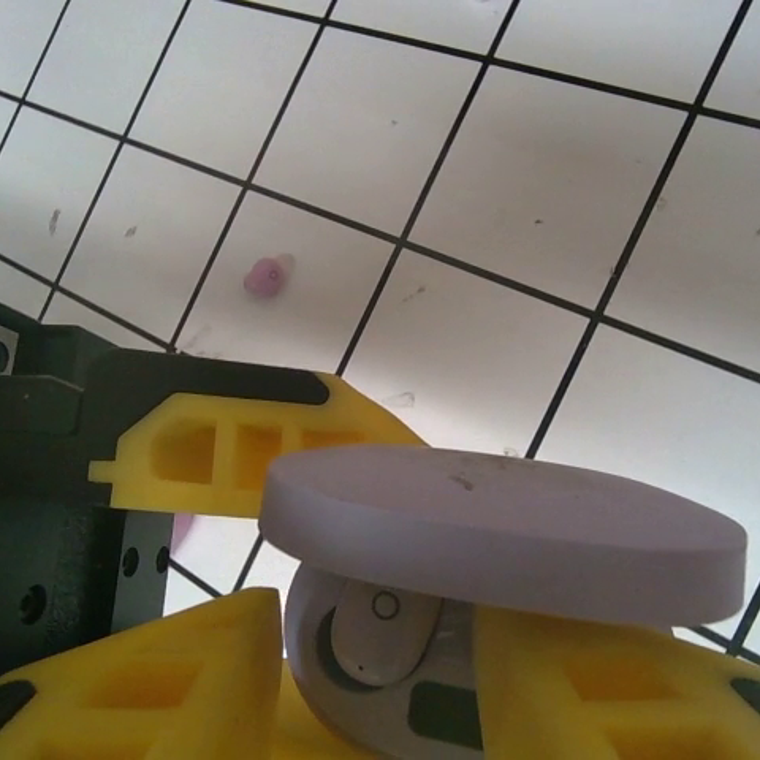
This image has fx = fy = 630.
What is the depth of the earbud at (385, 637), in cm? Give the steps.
Real size ≈ 1.4 cm
Opposite edges: (332, 627), (425, 645)
Apparent size = √((425 - 332)² + (645 - 627)²) = 95 px
Distance = focal length · real size / apparent size = 630 · 1.4 / 95 = 9.3 cm
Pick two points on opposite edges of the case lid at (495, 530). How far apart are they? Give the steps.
Real size ≈ 5.5 cm
Opposite edges: (264, 496), (745, 568)
Apparent size = √((745 - 264)² + (568 - 496)²) = 486 px
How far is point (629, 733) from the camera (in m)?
0.06
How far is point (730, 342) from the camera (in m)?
0.25
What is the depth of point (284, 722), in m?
0.10
